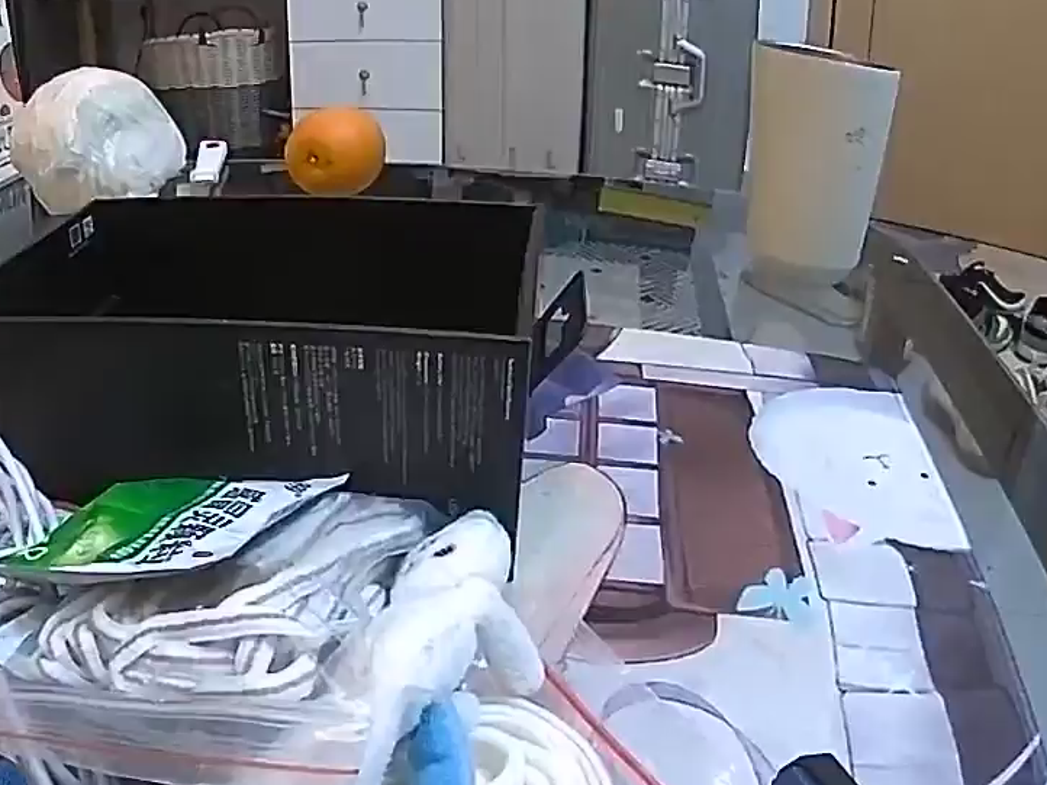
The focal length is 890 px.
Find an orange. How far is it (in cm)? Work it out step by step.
Position in the image: (338, 141)
Edge pixels: (284, 151), (385, 151)
Size in the image = 385 - 284 = 101 px
Physical size: about 6.5 cm
Distance from the camera = focal length * physical size / size in the image = 890 * 6.5 / 101 = 57.3 cm
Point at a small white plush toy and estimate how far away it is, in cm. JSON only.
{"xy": [450, 613], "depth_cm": 17.4}
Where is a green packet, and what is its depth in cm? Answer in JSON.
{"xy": [144, 527], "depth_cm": 19.1}
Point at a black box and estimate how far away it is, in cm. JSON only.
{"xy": [160, 338], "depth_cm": 22.6}
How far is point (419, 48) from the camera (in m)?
1.713
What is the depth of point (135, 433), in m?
0.244
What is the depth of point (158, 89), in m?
1.990
